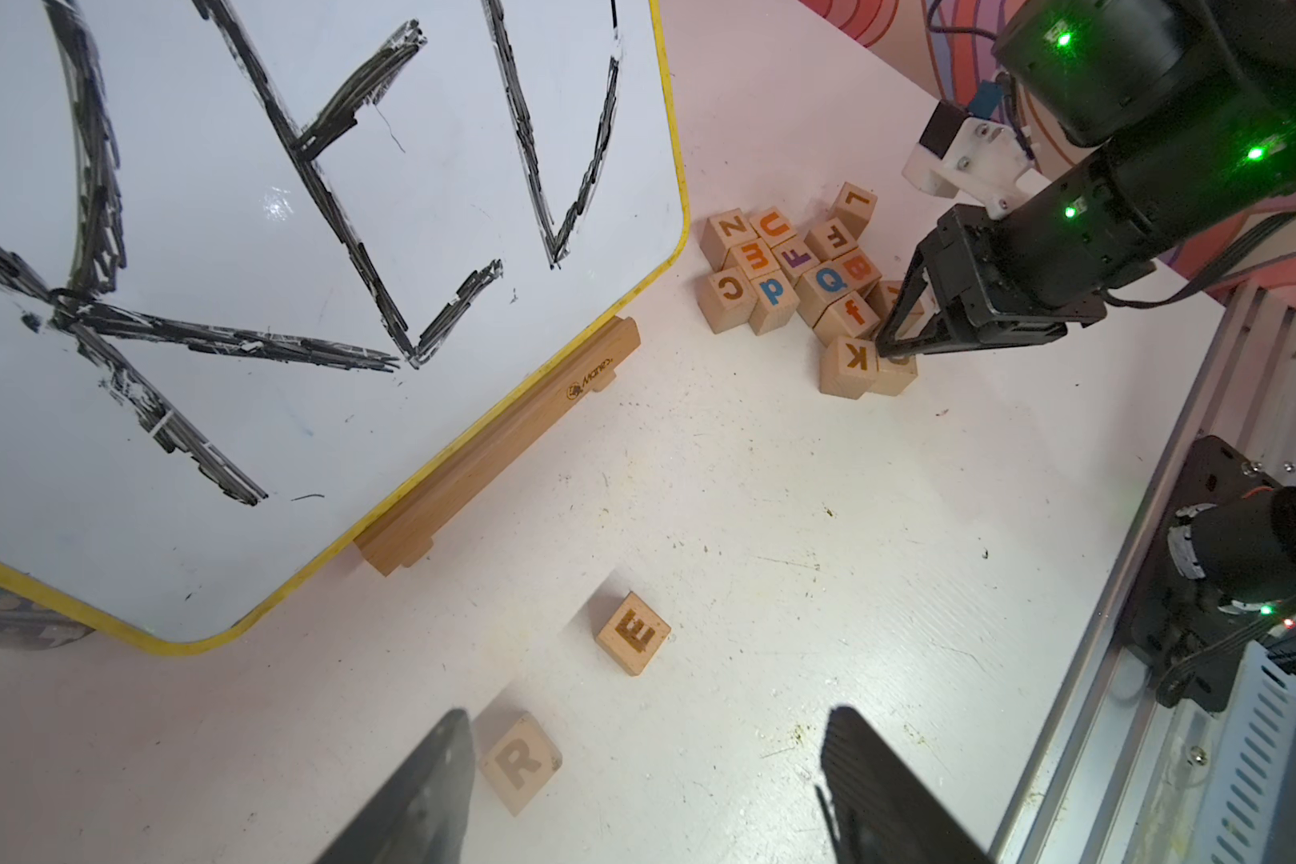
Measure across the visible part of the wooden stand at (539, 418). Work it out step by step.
True span ≈ 18.8 cm
Edge pixels: (370, 563), (638, 334)
Apparent span = √((638 - 370)² + (563 - 334)²) = 353 px
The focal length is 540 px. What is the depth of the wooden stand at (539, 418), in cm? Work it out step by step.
Depth = focal length × true span / apparent span = 540 × 18.8 / 353 = 28.8 cm
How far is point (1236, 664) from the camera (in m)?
0.349
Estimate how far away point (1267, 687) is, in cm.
35.7
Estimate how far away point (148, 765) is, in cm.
26.0
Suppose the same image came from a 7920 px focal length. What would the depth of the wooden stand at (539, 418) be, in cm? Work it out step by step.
Depth = focal length × true span / apparent span = 7920 × 18.8 / 353 = 421.8 cm
